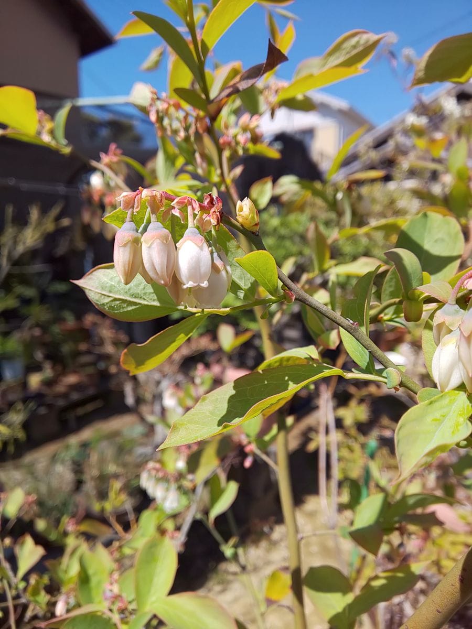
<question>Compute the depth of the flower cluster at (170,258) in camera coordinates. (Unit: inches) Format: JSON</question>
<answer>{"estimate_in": 5.3}</answer>
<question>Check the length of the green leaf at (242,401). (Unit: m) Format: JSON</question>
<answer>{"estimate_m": 0.055}</answer>
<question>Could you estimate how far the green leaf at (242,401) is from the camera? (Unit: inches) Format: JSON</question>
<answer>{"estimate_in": 5.5}</answer>
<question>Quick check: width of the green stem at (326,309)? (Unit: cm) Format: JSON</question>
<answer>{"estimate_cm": 0.3}</answer>
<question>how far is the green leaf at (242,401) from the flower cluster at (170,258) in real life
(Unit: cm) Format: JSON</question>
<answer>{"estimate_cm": 4.5}</answer>
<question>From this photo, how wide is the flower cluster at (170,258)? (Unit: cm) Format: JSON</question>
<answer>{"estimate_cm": 3.5}</answer>
